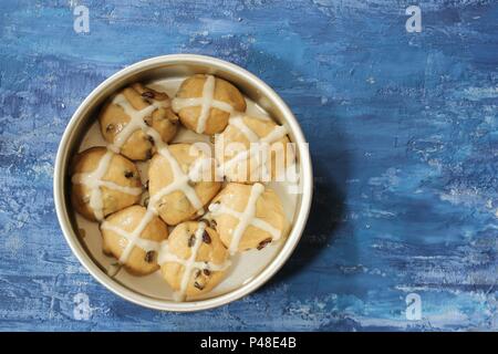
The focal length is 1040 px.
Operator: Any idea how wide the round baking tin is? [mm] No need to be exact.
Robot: 228
